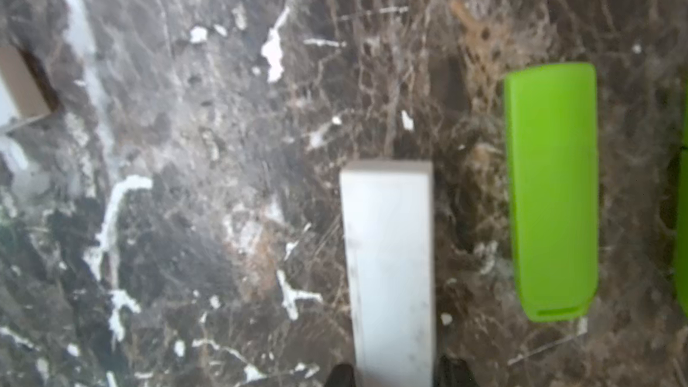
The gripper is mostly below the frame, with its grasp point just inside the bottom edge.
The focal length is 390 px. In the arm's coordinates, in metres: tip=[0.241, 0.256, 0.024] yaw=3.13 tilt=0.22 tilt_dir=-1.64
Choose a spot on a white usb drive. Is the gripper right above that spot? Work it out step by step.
White usb drive: at (389, 278)
Where the gripper would land: (401, 382)
Offset right in the image ~ -0.002 m
Offset up in the image ~ 0.028 m
Image right, in the arm's axes = (cos(yaw), sin(yaw)) = (cos(3.13), sin(3.13)) = (-1.000, 0.012)
Image up, in the arm's axes = (-sin(yaw), cos(yaw)) = (-0.012, -1.000)
Move = offset right * image right + offset up * image up = -0.002 * (-1.000, 0.012) + 0.028 * (-0.012, -1.000) = (0.002, -0.028) m
Target = tip + move = (0.241, 0.256) + (0.002, -0.028) = (0.243, 0.228) m
Distance to move = sqrt(0.002**2 + (-0.028)**2) = 0.028 m
Lined up (within 0.02 m)? 0.028 >= 0.02, so no
